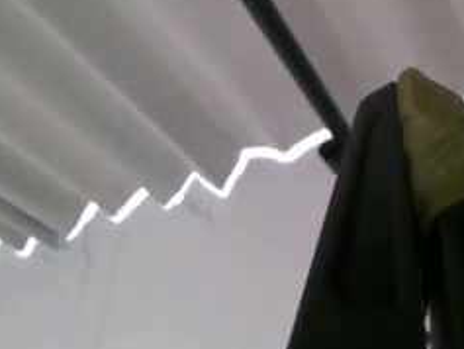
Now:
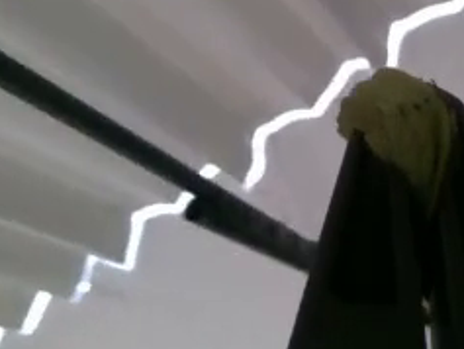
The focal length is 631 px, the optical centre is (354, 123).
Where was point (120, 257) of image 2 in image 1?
[220, 183]
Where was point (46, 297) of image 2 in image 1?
[143, 195]
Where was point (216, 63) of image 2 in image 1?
[370, 41]
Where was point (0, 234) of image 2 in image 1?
[132, 124]
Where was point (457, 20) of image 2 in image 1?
out of view
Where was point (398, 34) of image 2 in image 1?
out of view
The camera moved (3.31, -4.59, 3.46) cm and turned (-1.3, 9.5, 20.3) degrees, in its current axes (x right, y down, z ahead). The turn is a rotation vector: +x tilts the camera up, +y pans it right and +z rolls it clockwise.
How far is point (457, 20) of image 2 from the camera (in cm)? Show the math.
Match in image 1: out of view, so can't triangulate
Depth: about 148.4 cm
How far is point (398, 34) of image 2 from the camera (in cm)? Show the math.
Match in image 1: out of view, so can't triangulate
Depth: about 150.1 cm
